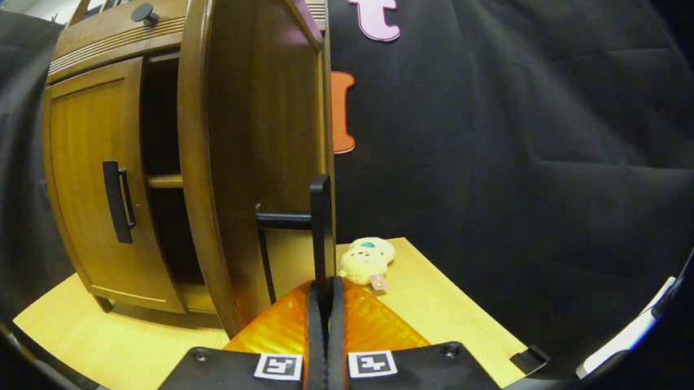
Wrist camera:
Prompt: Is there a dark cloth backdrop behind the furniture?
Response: Yes, there is.

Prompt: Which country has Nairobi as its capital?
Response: Nairobi is the capital of Kenya.

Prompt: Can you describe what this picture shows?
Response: A gripper with orange parts points toward a wooden cabinet and a pale yellow soft toy on a light wooden surface, with a black cloth behind them.

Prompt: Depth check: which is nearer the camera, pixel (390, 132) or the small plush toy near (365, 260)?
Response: the small plush toy near (365, 260)

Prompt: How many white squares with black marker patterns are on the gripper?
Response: Two squares.

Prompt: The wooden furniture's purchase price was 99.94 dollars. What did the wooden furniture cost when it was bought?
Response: It cost 99.94 dollars.

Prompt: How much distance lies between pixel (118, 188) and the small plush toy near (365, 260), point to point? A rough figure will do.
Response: 637 mm

